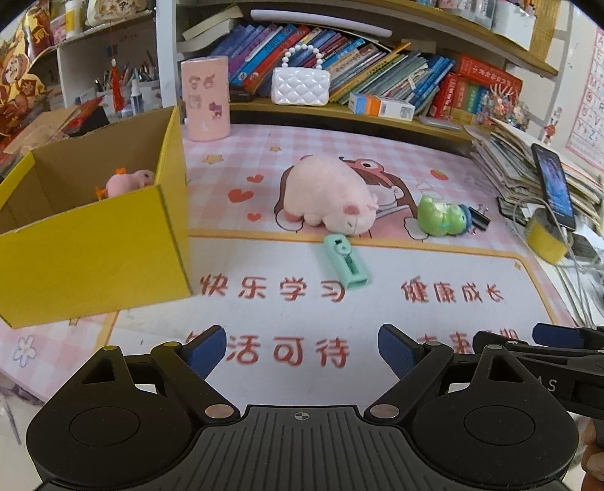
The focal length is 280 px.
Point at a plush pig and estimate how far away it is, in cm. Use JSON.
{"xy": [330, 195], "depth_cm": 28.0}
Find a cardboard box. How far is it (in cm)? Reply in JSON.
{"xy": [94, 242], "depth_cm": 16.2}
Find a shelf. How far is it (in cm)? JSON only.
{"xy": [340, 113], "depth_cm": 55.1}
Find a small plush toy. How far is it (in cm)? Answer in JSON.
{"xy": [127, 182], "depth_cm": 29.0}
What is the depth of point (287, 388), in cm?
19.6
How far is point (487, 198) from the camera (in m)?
0.44
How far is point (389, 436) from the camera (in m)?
0.05
